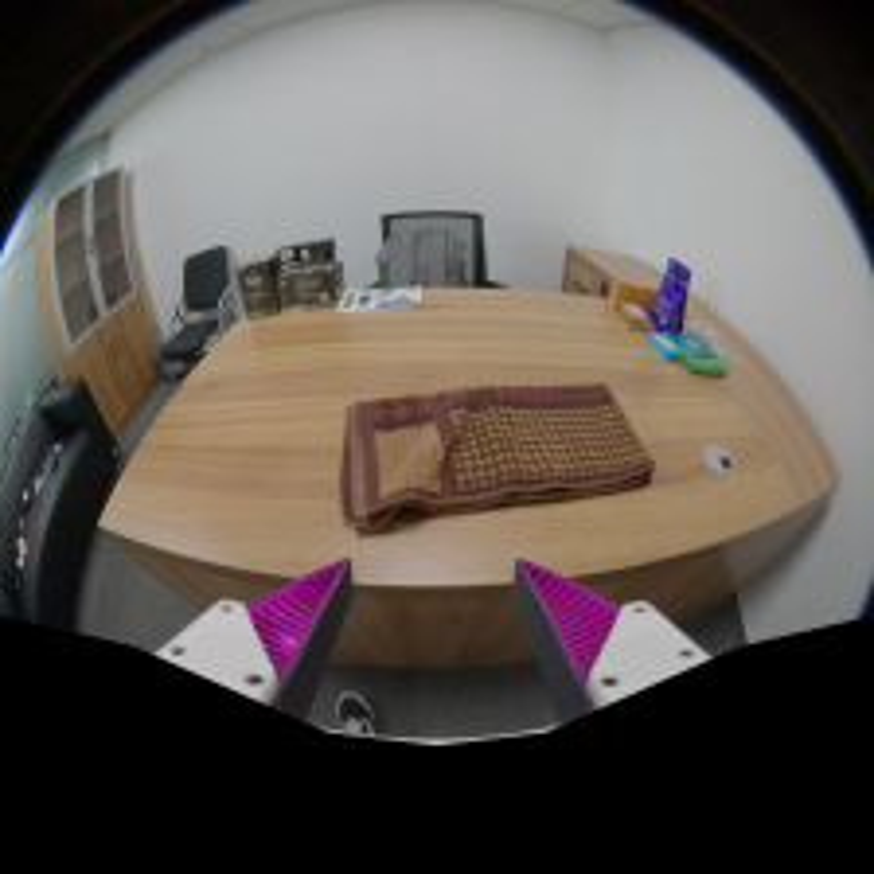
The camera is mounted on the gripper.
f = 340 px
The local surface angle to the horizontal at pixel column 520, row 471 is 3 degrees.
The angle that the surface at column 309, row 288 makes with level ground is 86 degrees.
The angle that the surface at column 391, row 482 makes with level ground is 23 degrees.
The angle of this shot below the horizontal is 44 degrees.
